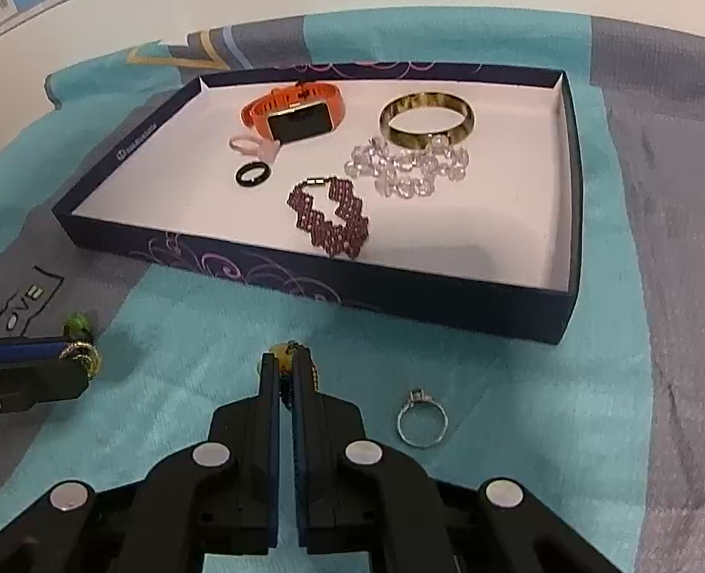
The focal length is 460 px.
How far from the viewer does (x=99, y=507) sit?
0.208 ft

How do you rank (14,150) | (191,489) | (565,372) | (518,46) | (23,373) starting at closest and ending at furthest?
(191,489), (23,373), (565,372), (518,46), (14,150)

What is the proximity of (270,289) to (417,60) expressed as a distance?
25.8cm

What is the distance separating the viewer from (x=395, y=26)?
337 millimetres

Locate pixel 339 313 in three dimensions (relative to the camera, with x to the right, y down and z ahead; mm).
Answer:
(-5, 12, 195)

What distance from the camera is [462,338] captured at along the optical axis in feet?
0.579

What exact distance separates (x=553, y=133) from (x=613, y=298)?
0.126 meters

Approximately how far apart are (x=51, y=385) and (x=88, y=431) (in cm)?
4.3

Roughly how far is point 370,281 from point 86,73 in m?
0.538

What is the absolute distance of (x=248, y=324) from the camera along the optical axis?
19.9 centimetres

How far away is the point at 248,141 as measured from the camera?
30.2 cm

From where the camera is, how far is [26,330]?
0.718 ft

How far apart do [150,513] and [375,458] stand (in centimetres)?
4.1

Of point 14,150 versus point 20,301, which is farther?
point 14,150

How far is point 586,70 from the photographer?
0.302 metres

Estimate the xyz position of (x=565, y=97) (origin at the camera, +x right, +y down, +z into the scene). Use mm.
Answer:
(133, -109, 235)

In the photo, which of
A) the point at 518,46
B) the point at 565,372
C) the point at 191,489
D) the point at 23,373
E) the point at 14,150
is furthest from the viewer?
the point at 14,150

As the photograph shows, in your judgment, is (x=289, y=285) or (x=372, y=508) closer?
(x=372, y=508)

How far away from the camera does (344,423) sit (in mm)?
93

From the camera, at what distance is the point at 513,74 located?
0.855 feet

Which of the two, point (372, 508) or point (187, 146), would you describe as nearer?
point (372, 508)

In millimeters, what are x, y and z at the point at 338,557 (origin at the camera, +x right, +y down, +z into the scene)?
(-1, 89, 129)

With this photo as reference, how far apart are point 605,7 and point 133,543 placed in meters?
0.417
